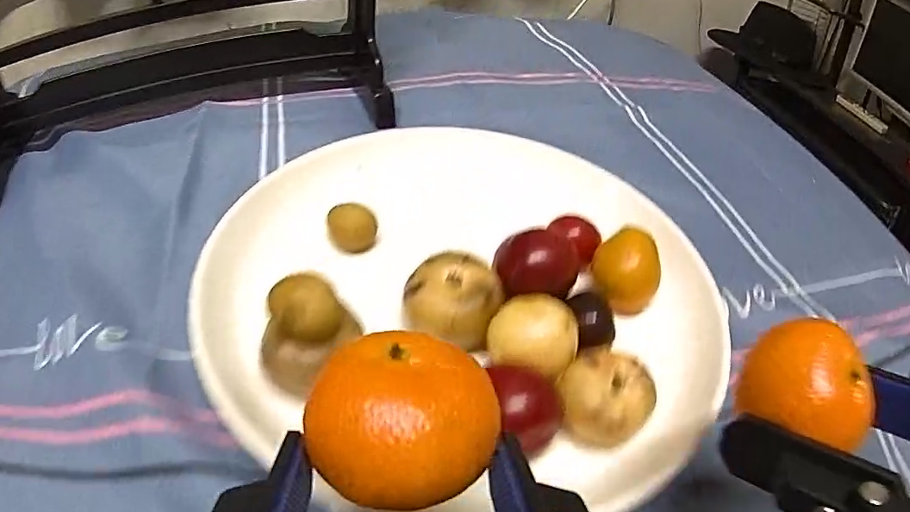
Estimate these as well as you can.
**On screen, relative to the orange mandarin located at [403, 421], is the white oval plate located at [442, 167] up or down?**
up

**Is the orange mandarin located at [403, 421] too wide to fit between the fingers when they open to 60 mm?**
no

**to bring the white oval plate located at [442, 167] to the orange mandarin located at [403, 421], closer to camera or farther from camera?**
closer

